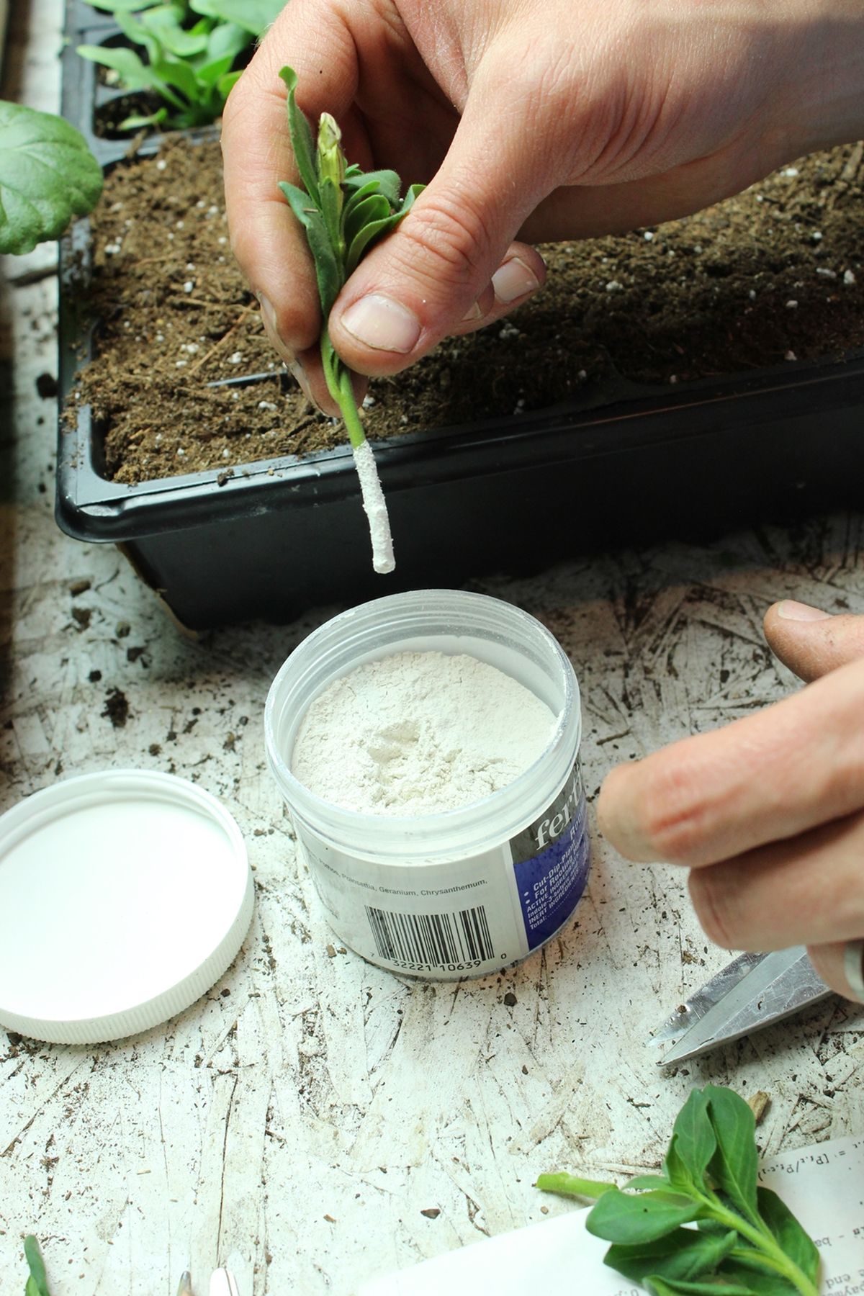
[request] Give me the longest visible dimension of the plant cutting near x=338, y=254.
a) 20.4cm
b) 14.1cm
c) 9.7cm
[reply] c) 9.7cm
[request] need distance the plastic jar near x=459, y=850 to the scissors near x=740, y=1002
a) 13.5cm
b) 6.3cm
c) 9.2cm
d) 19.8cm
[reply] b) 6.3cm
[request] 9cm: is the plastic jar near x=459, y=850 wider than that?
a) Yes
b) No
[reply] b) No
